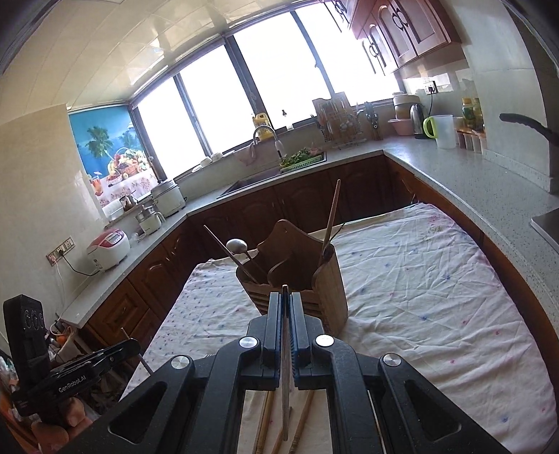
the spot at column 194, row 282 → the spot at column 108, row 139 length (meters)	2.00
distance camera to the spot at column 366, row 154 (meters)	1.14
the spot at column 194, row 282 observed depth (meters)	0.65
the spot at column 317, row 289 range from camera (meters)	0.26
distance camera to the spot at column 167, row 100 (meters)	1.85
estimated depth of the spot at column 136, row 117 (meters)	1.92
